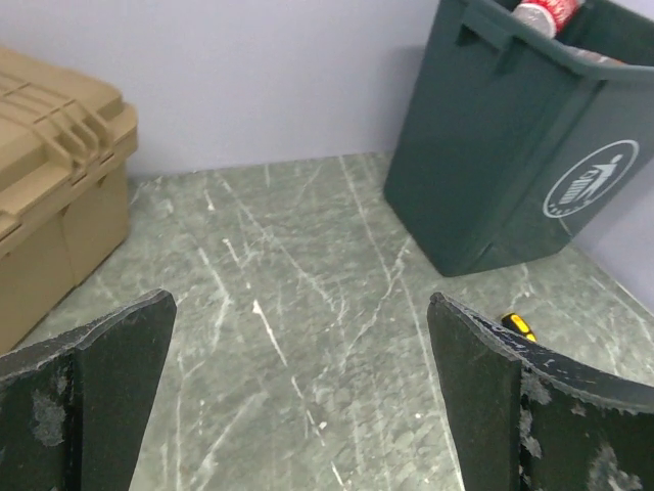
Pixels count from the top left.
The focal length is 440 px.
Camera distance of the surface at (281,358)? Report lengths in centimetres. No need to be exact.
51 cm
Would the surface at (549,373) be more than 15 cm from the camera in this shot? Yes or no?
No
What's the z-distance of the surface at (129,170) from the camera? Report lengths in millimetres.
662 mm
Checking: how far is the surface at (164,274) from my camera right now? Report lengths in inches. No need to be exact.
22 in
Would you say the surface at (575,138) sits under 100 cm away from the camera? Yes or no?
Yes
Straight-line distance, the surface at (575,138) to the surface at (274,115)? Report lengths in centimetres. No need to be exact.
44 cm
